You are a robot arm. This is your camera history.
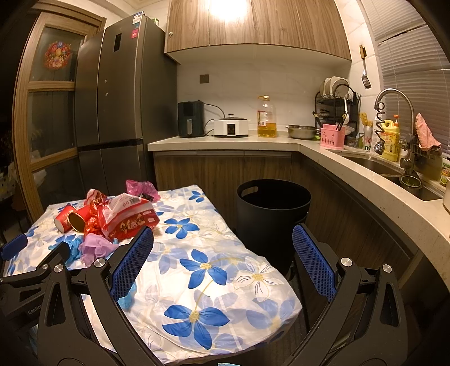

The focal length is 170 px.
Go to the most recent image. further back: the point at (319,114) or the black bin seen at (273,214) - The point at (319,114)
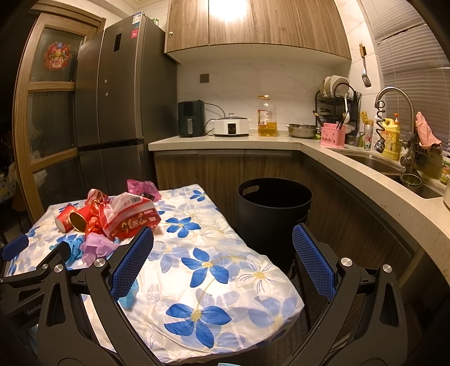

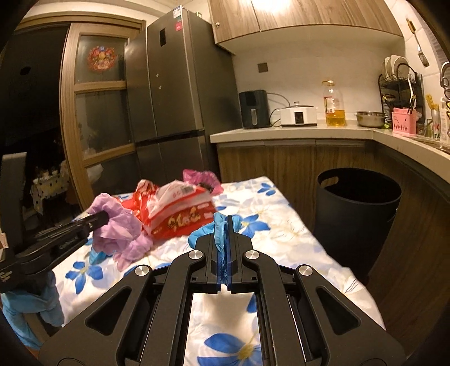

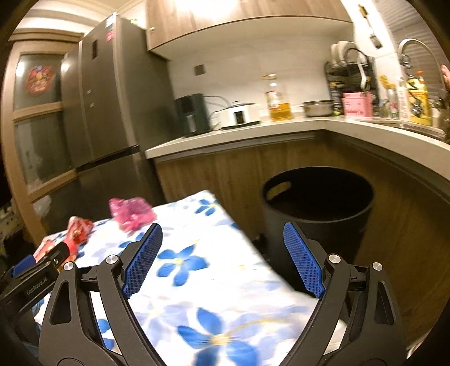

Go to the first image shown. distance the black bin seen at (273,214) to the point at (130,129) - 0.96 metres
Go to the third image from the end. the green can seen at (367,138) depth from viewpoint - 0.80 metres
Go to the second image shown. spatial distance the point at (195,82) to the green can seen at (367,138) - 1.51 metres
